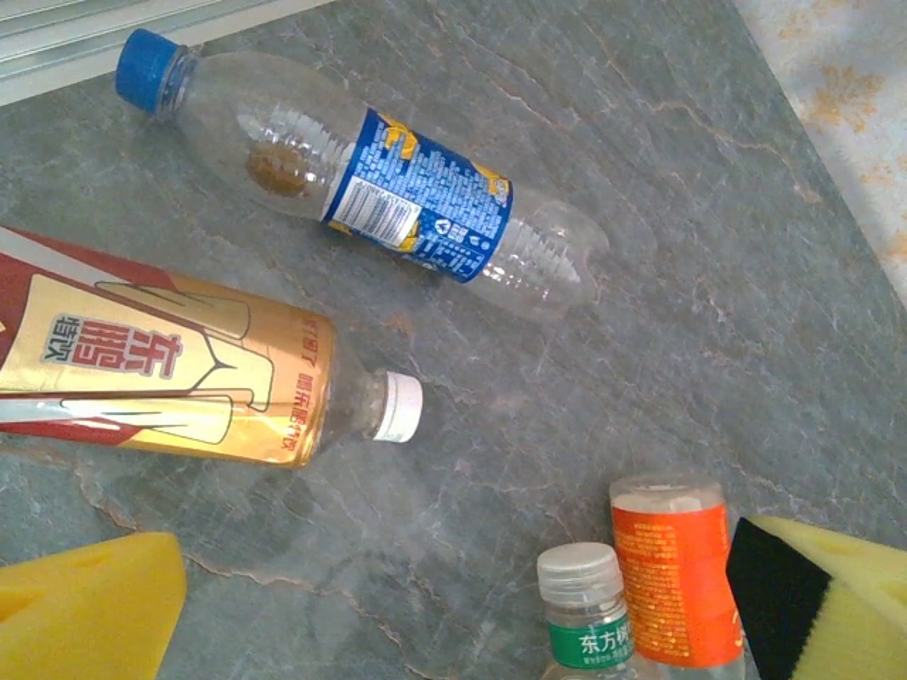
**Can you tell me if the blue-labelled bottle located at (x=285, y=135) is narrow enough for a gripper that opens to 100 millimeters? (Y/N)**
Y

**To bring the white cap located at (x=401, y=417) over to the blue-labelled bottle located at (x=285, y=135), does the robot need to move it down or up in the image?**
up

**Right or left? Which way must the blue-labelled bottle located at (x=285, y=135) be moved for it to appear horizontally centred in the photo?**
right

